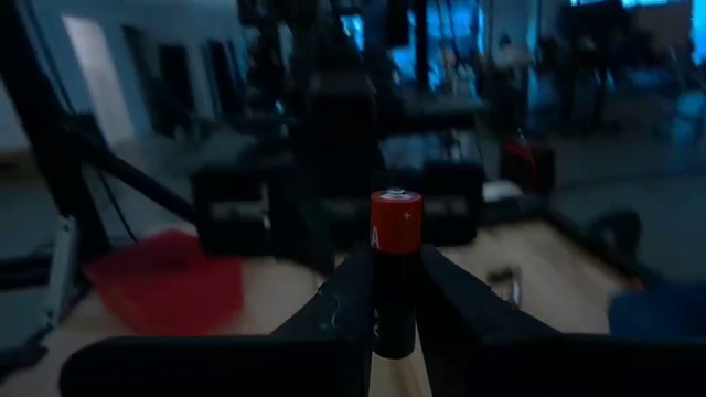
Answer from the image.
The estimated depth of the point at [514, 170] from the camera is 114.5in.
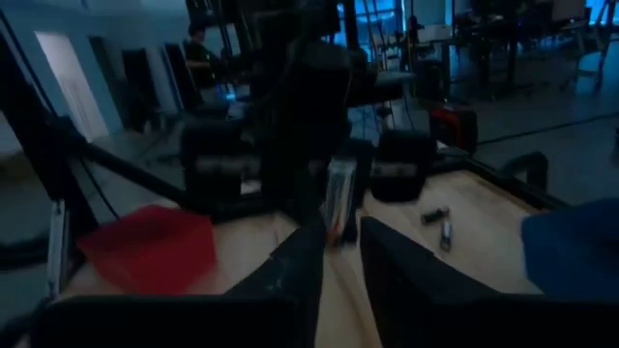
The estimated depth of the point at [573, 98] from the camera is 146.0in.
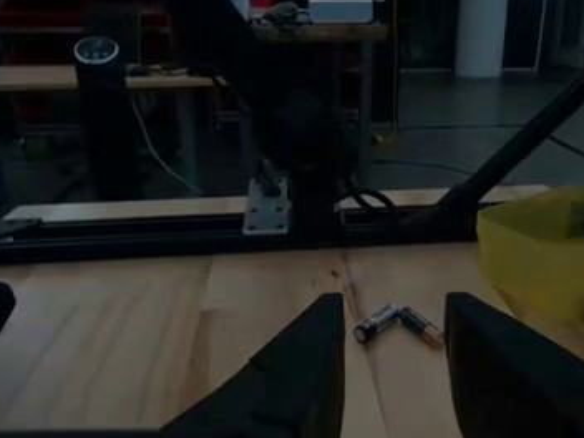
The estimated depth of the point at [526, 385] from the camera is 2.6in.
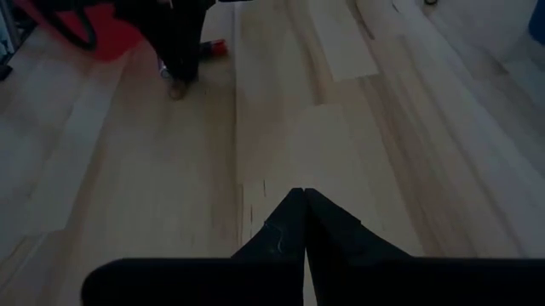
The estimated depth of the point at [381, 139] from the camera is 8.2in.
